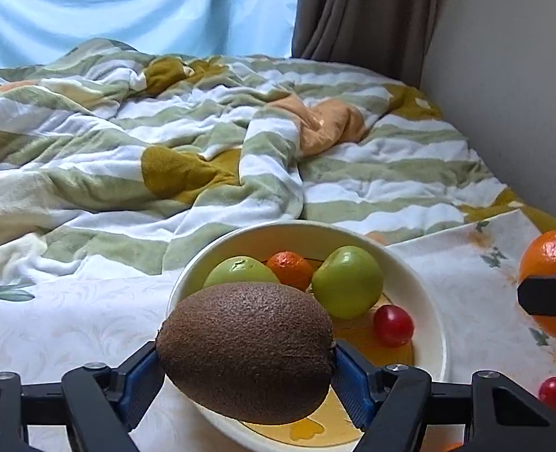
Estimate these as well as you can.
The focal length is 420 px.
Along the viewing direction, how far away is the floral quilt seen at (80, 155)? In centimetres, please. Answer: 67.2
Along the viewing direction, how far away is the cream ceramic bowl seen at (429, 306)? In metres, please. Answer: 0.292
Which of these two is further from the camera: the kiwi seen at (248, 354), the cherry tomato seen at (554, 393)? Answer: cherry tomato
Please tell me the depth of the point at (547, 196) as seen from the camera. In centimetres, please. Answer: 86.3
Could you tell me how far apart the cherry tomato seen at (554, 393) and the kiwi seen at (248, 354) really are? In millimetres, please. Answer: 286
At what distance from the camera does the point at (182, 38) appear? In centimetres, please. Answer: 129.2
